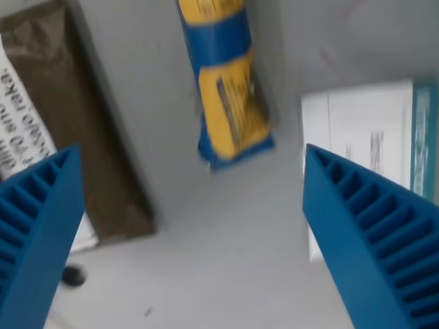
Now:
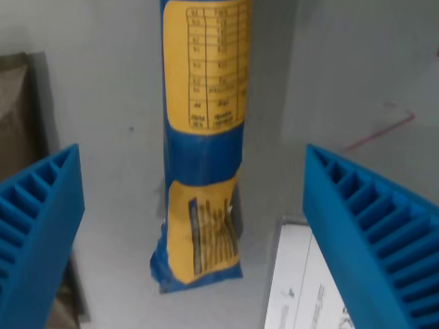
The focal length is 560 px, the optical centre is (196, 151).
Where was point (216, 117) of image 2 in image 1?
[220, 1]
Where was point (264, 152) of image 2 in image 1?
[271, 36]
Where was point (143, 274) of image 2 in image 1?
[196, 168]
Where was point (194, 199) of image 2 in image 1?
[219, 78]
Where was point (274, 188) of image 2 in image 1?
[287, 66]
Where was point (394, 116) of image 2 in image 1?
out of view
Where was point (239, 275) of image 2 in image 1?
[273, 144]
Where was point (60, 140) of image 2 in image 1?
[104, 63]
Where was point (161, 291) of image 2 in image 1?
[212, 170]
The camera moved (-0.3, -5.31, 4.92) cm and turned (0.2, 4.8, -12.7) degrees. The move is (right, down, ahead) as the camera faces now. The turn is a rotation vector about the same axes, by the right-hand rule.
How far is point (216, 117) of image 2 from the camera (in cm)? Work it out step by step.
In image 1: (220, 1)
Lens distortion: small
Without the rotation = (220, 1) rotated by (-0.2, -4.8, 12.7) degrees = (206, 7)
Parallax in y = 7 - 117 = -110 px
Pixels from centre = 7 - 151 = -144 px
Depth = (focal length * move down - pixels from centre * move ahead) / parallax = (560 * (-5.31) - (-144) * 4.92) / (-110) = (-2973.6 - (-708.48)) / (-110) = -2265.12 / (-110) = 20.6 cm
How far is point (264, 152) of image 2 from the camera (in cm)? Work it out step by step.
In image 1: (271, 36)
Lens distortion: small
Without the rotation = (271, 36) rotated by (-0.2, -4.8, 12.7) degrees = (247, 53)
Parallax in y = 53 - 152 = -99 px
Pixels from centre = 53 - 151 = -98 px
Depth = (focal length * move down - pixels from centre * move ahead) / parallax = (560 * (-5.31) - (-98) * 4.92) / (-99) = (-2973.6 - (-482.16)) / (-99) = -2491.44 / (-99) = 25.2 cm
